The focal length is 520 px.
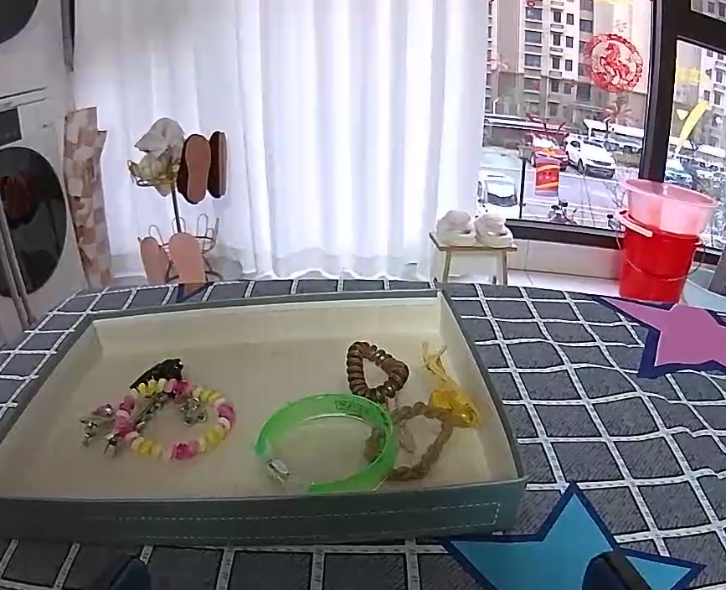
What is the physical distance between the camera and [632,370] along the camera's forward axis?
1.166 ft

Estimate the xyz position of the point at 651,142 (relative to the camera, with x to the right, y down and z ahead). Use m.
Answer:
(1.134, -0.674, 1.791)

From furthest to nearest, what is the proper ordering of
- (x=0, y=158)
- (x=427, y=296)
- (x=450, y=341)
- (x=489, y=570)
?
(x=0, y=158)
(x=427, y=296)
(x=450, y=341)
(x=489, y=570)

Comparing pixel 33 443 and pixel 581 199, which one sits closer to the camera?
pixel 33 443

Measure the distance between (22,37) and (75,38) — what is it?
1.648ft

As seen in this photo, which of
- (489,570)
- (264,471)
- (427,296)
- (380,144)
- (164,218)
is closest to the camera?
(489,570)

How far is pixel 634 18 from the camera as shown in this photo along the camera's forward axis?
1.653 m

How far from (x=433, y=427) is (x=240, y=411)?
12.0 cm

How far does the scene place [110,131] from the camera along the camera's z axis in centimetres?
187.5

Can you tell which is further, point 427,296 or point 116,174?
point 116,174

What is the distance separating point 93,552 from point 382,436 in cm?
17.0

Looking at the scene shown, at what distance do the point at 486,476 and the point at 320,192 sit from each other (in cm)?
172.3

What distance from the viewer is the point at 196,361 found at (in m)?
0.370

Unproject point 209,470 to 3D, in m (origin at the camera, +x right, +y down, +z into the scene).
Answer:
(-0.084, 0.093, 0.260)

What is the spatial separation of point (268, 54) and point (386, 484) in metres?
1.788

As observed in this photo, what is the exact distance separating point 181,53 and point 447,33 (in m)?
0.966

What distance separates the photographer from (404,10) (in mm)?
1591

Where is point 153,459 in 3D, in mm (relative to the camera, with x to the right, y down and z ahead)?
(-122, 90, 269)

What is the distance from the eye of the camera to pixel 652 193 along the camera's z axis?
1653 millimetres

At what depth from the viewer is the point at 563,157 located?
1.917 metres

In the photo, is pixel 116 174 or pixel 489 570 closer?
pixel 489 570

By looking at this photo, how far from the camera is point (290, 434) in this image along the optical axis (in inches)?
11.34

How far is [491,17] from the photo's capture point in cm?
170.2
